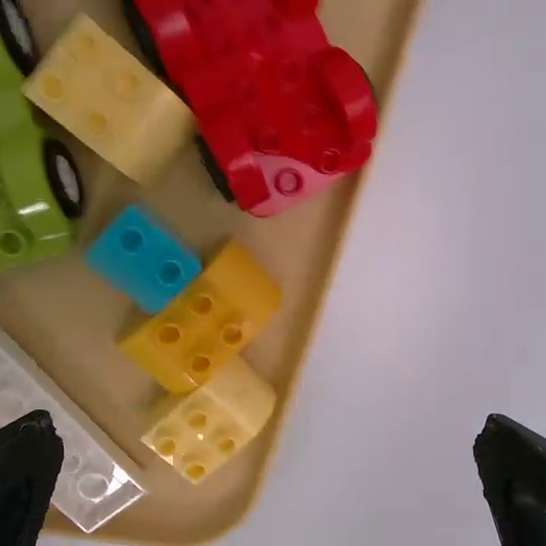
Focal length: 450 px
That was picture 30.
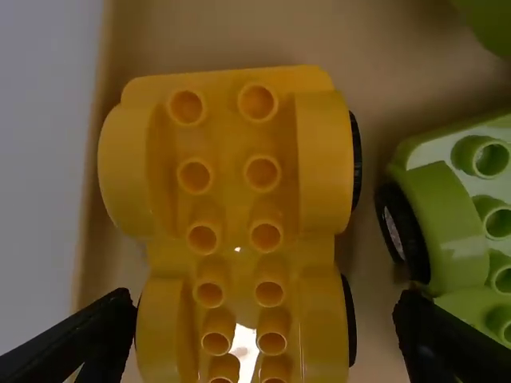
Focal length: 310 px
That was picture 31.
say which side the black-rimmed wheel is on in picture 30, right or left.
left
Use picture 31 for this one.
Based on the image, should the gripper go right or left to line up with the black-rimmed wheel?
right
